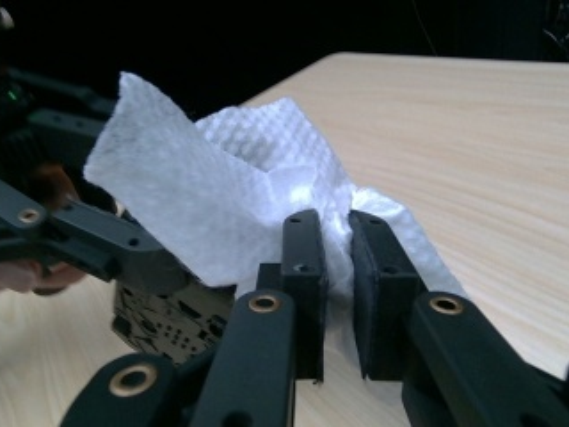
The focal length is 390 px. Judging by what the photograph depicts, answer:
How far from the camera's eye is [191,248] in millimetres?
91

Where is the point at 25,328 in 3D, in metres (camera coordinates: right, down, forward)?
(-0.198, 0.088, 0.297)

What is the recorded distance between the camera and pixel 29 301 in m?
0.322

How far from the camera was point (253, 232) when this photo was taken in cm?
9.4

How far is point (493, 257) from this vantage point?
0.227m

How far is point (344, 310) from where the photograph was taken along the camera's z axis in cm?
9.3

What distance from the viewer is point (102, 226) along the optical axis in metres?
0.115

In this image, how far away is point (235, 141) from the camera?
11.8 centimetres

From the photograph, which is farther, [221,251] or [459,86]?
[459,86]

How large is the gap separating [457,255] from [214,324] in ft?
0.539

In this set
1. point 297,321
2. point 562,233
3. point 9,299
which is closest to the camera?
point 297,321

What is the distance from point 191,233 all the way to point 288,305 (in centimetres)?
3.4

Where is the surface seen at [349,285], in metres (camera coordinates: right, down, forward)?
(0.016, 0.017, 0.093)

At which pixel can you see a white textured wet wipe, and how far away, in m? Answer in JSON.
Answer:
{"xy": [219, 200], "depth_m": 0.090}

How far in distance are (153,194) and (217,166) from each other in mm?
17

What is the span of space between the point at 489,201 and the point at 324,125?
0.675 feet

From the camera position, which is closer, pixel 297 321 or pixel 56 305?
pixel 297 321

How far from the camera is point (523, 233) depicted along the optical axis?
234 mm
